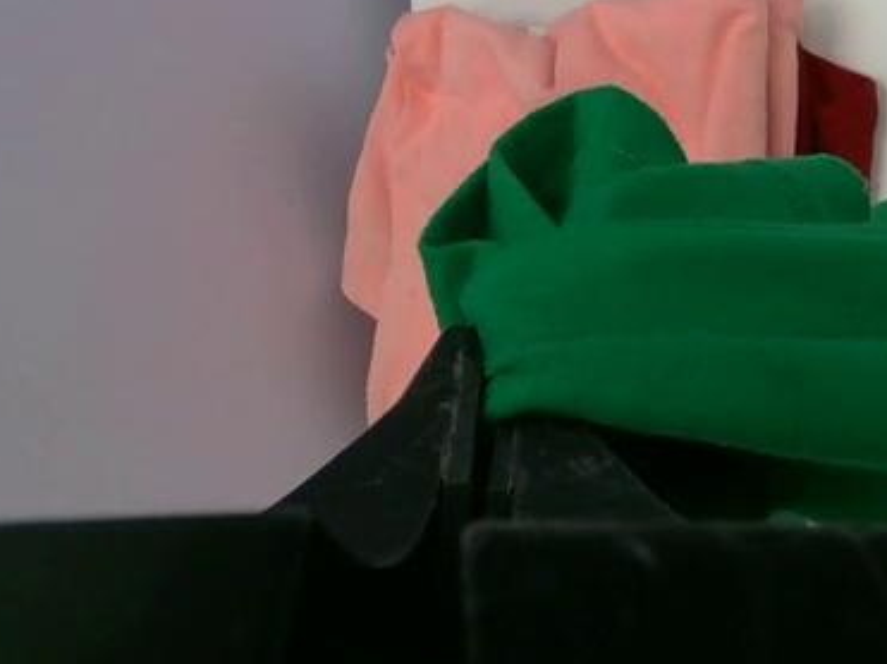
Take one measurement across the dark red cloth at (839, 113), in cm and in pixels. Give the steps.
True size ≈ 3.1 cm
Endpoints: (797, 113), (876, 113)
Size in pixels = 876 - 797 = 79 px
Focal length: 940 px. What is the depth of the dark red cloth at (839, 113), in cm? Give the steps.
Depth = focal length * true size / size in pixels = 940 * 3.1 / 79 = 36.9 cm
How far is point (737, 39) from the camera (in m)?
0.357
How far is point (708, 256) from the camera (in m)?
0.125
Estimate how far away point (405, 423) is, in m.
0.102
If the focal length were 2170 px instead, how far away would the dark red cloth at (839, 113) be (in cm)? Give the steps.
Depth = focal length * true size / size in pixels = 2170 * 3.1 / 79 = 85.2 cm
